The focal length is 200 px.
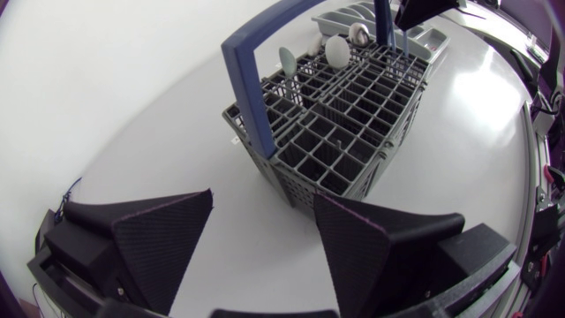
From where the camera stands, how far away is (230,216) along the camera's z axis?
0.842 feet

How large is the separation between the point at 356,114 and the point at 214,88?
0.395 metres

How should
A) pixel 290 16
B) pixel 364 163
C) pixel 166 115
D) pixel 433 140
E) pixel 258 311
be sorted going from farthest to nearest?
pixel 166 115
pixel 433 140
pixel 258 311
pixel 364 163
pixel 290 16

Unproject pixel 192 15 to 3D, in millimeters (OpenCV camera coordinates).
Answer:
(-251, -397, 488)

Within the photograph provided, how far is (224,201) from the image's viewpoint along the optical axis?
10.77 inches

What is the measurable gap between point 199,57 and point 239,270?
61.3cm

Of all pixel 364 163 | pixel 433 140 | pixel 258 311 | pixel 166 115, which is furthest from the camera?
pixel 166 115

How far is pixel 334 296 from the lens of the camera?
0.543 feet

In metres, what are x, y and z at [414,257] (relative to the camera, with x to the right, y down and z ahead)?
(0.035, 0.029, 0.035)

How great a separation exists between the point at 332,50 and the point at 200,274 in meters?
0.317

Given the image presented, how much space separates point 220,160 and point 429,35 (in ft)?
2.168

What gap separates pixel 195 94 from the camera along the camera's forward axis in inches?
18.93

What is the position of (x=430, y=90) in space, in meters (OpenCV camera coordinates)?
(0.313, -0.107, 0.301)

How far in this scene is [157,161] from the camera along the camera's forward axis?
1.199ft

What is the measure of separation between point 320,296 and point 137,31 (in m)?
0.691

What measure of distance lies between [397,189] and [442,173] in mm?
82

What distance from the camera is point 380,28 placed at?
0.201 metres

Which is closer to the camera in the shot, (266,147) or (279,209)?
(266,147)

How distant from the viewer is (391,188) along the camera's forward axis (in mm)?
223

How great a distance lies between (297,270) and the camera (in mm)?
195

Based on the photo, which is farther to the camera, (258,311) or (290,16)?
(258,311)

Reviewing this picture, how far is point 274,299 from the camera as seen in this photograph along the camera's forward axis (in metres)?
0.178

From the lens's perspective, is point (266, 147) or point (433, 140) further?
point (433, 140)
